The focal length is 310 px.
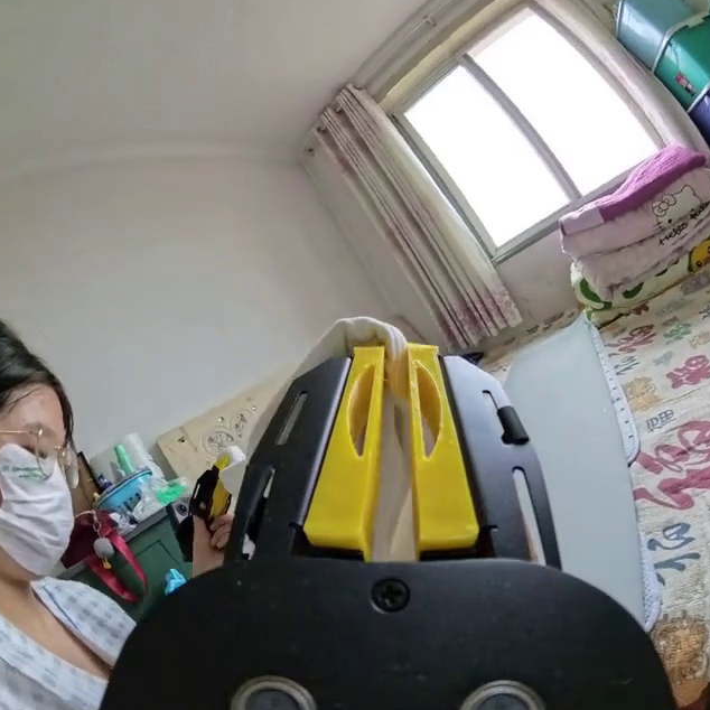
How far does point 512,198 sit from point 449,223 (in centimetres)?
81.7

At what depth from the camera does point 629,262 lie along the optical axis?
55.31 inches

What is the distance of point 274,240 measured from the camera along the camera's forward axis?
10.709 ft

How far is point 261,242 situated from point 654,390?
339.5cm

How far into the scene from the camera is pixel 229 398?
92.89 inches

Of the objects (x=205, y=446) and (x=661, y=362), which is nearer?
(x=661, y=362)

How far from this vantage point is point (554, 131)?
227.2cm

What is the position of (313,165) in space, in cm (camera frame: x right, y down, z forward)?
(-63.4, -259.5, 388.5)

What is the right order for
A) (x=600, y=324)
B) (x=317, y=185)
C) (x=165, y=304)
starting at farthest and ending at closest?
(x=317, y=185), (x=165, y=304), (x=600, y=324)

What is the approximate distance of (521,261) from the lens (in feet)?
9.145

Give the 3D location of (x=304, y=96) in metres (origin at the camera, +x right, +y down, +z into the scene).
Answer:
(-0.698, -3.047, 3.006)

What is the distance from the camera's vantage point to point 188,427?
80.66 inches

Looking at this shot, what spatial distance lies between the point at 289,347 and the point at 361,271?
5.130 feet

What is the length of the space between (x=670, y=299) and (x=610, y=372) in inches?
31.10

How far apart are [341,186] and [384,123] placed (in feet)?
3.236

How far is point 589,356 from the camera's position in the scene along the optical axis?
145.2 cm

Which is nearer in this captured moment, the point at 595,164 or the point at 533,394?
the point at 533,394

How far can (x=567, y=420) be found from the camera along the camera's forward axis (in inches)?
42.65

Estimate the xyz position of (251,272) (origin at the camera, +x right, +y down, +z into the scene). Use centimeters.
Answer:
(-101.7, -79.1, 293.3)

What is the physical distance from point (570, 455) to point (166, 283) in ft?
9.553

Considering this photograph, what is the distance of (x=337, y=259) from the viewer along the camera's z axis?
146.48 inches

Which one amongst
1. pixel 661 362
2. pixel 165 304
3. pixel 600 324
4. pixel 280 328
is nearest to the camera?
pixel 661 362
